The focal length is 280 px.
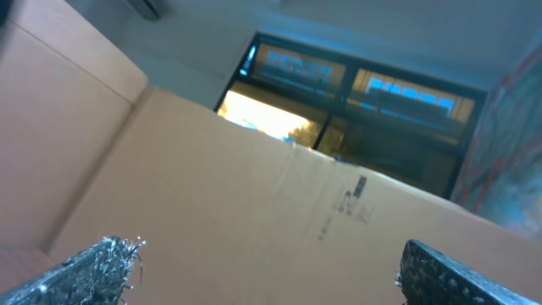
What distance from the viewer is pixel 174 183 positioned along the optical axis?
1004mm

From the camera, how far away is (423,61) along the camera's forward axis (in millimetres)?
2896

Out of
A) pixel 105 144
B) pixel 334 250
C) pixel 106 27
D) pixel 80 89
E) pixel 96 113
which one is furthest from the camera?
pixel 106 27

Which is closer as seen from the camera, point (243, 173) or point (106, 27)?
point (243, 173)

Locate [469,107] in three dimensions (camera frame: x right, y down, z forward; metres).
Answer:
(2.163, -0.474, 2.928)

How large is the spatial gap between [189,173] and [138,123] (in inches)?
14.12

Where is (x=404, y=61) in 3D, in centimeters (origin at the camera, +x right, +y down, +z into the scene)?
(151.7, -100.3, 304.9)

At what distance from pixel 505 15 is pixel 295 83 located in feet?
6.988

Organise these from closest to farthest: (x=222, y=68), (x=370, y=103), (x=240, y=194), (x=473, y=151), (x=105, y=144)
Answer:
1. (x=240, y=194)
2. (x=105, y=144)
3. (x=473, y=151)
4. (x=370, y=103)
5. (x=222, y=68)

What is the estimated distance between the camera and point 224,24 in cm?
417.0

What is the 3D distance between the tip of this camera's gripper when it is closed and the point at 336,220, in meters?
0.774

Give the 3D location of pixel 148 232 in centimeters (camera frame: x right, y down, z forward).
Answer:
(-42.1, 28.5, 95.9)

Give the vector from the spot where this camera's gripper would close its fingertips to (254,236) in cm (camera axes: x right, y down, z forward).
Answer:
(-4.4, 23.4, 76.9)

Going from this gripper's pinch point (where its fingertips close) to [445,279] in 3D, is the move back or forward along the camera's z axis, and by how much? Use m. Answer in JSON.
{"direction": "back", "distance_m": 0.023}

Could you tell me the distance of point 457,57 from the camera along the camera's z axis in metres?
2.641

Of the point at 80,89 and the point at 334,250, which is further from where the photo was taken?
the point at 80,89

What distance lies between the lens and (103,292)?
0.259 ft

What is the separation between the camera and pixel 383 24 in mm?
2780

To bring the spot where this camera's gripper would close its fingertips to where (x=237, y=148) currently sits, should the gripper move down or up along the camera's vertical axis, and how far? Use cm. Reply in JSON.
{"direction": "up", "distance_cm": 4.4}

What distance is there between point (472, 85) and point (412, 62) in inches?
25.06

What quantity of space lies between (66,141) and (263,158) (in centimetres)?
74.9

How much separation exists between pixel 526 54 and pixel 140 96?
2.914 meters

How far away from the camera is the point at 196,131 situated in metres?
1.061

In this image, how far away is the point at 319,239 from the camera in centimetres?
81.5

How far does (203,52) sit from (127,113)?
3.204 metres

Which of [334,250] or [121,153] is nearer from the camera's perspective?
[334,250]

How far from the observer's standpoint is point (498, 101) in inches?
93.76
